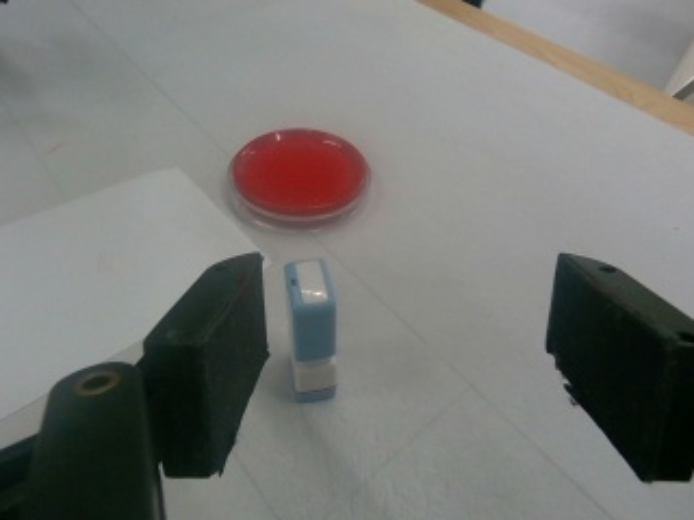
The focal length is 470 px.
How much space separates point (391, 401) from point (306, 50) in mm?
317

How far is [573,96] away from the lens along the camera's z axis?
0.38m

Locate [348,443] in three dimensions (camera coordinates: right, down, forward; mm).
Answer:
(1, 70, 181)

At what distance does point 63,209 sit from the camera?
257 mm

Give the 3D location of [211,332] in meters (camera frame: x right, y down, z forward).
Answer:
(-0.020, 0.011, 0.070)

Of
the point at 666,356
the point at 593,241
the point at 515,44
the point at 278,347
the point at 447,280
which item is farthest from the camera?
the point at 515,44

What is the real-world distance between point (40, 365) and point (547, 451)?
0.21 metres

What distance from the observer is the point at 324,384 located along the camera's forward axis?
0.18m

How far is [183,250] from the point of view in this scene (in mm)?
242

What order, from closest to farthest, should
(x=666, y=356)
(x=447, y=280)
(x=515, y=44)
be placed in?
1. (x=666, y=356)
2. (x=447, y=280)
3. (x=515, y=44)

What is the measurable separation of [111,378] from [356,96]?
322mm

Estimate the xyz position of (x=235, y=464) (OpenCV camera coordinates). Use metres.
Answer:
(-0.041, 0.075, 0.174)

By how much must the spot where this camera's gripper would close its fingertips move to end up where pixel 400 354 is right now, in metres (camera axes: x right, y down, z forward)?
(0.010, 0.035, 0.096)

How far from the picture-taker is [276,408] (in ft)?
0.62

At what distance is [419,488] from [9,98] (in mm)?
354

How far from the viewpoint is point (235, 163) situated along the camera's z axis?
0.27 metres

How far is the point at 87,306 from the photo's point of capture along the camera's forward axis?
0.22 metres

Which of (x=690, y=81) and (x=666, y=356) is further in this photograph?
(x=690, y=81)

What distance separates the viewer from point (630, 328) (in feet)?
0.24

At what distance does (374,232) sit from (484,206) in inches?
2.83

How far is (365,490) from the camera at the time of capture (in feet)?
0.56

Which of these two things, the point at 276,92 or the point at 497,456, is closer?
the point at 497,456

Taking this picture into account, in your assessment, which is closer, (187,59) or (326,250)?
(326,250)

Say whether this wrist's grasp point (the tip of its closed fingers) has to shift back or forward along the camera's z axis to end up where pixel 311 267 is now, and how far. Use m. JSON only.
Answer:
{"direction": "forward", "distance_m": 0.047}

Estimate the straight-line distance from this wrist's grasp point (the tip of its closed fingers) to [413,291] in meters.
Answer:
0.12

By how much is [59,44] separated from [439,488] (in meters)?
0.42

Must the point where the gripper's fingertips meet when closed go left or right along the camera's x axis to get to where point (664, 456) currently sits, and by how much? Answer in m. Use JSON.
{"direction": "right", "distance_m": 0.035}
